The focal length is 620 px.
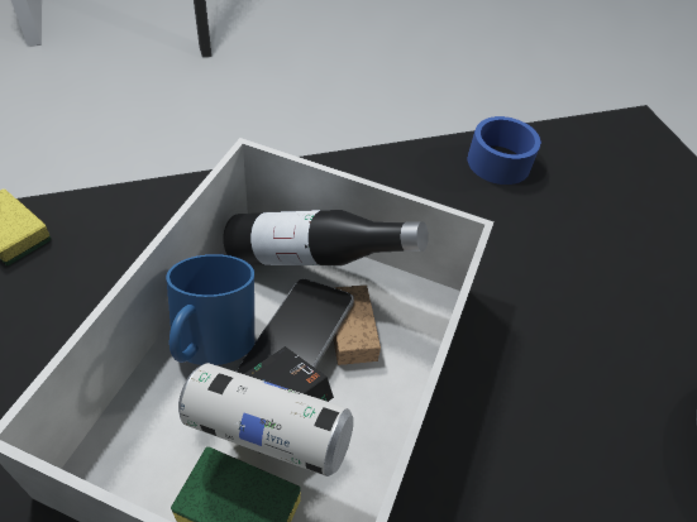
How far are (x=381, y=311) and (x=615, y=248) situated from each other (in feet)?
1.090

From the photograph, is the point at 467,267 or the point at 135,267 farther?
the point at 467,267

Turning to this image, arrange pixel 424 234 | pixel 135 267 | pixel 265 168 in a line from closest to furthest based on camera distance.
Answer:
pixel 135 267 < pixel 424 234 < pixel 265 168

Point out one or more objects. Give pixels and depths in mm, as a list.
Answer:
- box [357, 330]: 657 mm
- phone [301, 324]: 654 mm
- can [267, 418]: 469 mm
- mug [211, 316]: 580 mm

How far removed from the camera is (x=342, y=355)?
647 mm

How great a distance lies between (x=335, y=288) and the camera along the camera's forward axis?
684mm

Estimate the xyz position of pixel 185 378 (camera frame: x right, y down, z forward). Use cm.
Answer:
(-16.8, 12.1, 63.8)

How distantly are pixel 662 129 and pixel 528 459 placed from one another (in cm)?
63.2

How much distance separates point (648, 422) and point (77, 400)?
0.566 m

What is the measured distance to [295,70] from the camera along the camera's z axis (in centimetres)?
227.1

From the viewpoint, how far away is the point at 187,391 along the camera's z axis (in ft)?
1.605

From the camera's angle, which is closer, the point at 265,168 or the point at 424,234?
the point at 424,234

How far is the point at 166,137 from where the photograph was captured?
6.501 feet

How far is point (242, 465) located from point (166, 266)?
8.42 inches

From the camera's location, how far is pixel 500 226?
816 mm

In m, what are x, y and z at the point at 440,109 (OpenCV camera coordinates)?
(0.325, -0.534, 2.182)

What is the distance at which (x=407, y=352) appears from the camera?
67.8 cm

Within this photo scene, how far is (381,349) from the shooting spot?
2.225 ft
